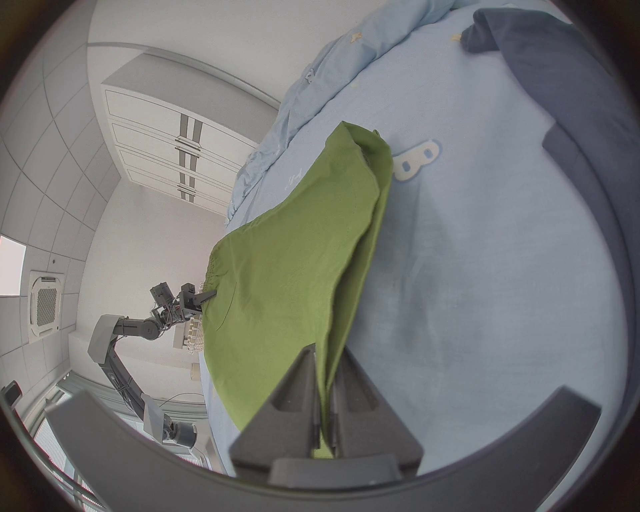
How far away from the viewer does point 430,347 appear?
0.07m

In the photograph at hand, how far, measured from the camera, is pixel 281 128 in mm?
443

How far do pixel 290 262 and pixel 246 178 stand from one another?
759mm

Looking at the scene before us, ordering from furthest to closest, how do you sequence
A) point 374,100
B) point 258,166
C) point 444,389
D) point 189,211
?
1. point 189,211
2. point 258,166
3. point 374,100
4. point 444,389

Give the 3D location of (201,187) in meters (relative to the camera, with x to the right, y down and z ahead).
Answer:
(-1.345, -0.791, 1.657)

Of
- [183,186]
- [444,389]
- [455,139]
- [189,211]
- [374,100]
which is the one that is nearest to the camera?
[444,389]

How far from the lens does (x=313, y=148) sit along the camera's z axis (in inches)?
11.13

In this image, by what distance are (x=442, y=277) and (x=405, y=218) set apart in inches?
1.83

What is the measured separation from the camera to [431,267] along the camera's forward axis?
84 mm

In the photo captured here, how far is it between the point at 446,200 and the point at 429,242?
0.03 meters

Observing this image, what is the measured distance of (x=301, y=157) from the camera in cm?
31.9

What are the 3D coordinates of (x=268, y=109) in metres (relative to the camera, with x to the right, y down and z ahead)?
(-0.434, -1.260, 1.172)

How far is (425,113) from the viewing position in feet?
0.35

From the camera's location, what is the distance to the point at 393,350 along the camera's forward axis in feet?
0.28

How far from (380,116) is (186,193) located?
250.7cm

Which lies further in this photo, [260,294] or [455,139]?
[260,294]

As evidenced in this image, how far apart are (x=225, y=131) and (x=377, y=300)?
1.45m

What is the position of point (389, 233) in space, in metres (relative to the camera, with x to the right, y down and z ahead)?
(0.048, -0.016, 0.113)

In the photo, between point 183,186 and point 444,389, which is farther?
point 183,186

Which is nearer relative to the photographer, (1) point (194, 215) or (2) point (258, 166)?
(2) point (258, 166)

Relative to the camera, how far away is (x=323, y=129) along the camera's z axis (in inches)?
10.94

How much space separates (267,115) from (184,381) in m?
4.20

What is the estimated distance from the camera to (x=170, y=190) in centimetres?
172.9
